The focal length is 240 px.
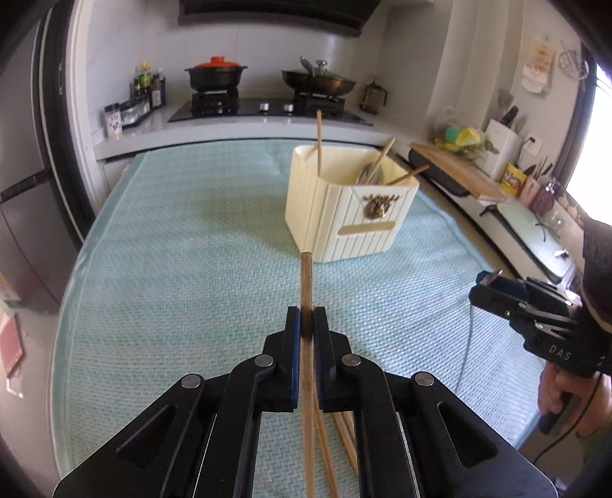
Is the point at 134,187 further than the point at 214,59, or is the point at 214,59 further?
the point at 214,59

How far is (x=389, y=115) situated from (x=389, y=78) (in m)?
0.22

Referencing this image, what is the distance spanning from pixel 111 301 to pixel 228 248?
0.19m

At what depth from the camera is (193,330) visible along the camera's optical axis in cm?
23.7

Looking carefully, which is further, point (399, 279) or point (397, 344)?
point (399, 279)

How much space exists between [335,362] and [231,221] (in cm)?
33.8

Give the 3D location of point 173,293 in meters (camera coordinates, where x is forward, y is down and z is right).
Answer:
(0.265, 0.051, -0.165)

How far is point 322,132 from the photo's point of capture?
0.69 m

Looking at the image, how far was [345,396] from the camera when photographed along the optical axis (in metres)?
0.06

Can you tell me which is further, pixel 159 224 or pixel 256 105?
pixel 256 105

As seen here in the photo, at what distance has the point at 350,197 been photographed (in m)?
0.27

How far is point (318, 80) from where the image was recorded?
0.71 meters

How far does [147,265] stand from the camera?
0.29 metres

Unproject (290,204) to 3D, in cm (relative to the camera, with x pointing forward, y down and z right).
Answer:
(35.6, -7.5, -2.0)

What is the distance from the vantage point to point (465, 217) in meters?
0.54

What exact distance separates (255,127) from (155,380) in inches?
26.35

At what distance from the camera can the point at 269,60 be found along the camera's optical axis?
0.88 metres
